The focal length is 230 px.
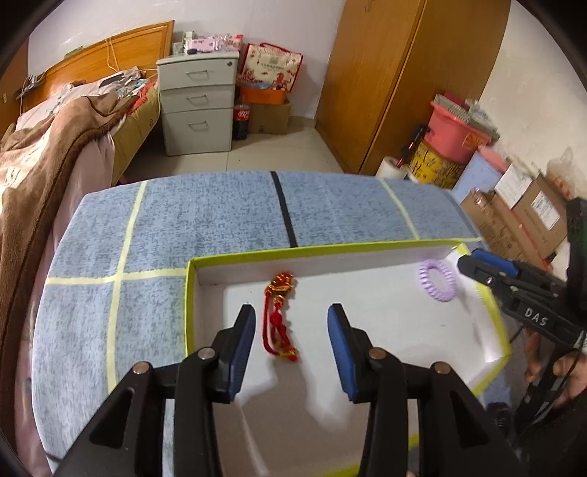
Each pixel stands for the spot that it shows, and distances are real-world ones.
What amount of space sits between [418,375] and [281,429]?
9.6 centimetres

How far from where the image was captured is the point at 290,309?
0.163m

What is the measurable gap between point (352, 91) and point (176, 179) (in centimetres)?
115.2

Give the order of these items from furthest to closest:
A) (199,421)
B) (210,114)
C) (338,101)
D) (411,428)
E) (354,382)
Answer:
(338,101)
(210,114)
(411,428)
(354,382)
(199,421)

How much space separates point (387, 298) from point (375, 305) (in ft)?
0.051

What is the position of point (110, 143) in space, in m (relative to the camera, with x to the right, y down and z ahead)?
(-0.577, -0.350, 0.488)

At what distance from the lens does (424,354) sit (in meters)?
0.155

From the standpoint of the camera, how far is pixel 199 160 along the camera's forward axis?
1081 millimetres

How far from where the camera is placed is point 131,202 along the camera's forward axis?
0.640 ft

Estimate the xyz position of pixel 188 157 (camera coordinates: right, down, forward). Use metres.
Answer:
(-0.568, -0.531, 1.086)

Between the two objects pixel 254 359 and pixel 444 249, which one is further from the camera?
pixel 444 249

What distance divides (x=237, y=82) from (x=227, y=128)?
33.4 centimetres

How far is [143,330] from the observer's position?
0.428 feet

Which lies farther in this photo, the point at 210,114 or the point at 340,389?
the point at 210,114

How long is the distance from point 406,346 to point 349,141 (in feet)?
3.822

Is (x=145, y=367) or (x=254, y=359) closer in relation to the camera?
(x=145, y=367)

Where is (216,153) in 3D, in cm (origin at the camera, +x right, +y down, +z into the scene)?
(-41.7, -55.6, 113.8)

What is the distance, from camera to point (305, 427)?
0.372 ft

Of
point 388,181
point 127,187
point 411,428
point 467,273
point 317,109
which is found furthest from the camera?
point 317,109

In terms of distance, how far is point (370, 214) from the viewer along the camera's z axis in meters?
0.243

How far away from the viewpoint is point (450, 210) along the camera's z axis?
300mm

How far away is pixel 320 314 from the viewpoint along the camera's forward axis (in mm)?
165

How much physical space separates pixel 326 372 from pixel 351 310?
54 millimetres
